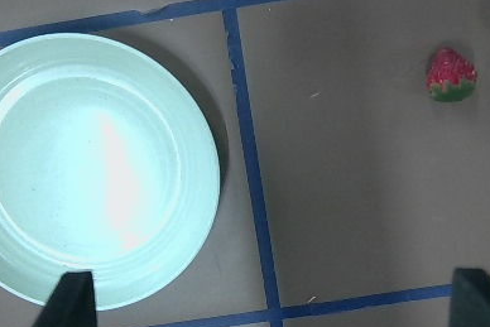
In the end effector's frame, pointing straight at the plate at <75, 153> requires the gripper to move down.
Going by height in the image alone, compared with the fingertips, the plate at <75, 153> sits higher.
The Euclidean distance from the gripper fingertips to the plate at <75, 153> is 294 mm.
